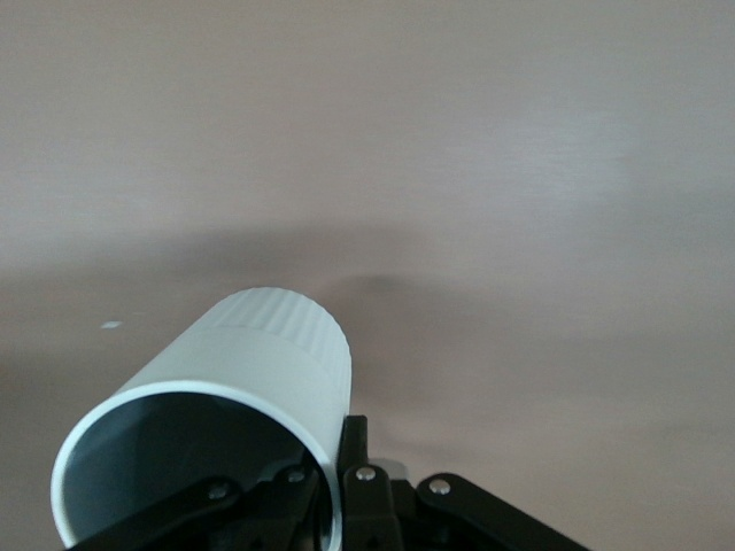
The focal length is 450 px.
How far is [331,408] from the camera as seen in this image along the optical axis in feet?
0.456

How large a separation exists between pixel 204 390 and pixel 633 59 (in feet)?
0.860

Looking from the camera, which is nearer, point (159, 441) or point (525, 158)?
point (159, 441)

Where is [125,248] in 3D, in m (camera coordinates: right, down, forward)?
(-0.150, -0.018, 0.271)

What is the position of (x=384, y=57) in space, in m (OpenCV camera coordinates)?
(0.008, -0.121, 0.243)

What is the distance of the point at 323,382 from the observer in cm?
14.3

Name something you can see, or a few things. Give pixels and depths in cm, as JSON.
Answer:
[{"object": "cup", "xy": [247, 402], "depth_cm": 11.6}]

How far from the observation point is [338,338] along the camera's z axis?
0.183 metres

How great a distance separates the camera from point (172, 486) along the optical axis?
15.8 cm

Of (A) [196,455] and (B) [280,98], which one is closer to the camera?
(A) [196,455]

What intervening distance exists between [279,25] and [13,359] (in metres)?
0.269

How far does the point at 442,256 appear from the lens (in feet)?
0.845

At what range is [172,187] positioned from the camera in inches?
10.35

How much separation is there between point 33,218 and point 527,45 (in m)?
0.307

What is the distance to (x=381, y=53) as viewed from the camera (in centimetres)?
24.3

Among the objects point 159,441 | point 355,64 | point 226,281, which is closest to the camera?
point 159,441

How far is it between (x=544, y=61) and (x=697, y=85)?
81mm

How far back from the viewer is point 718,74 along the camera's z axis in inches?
9.13
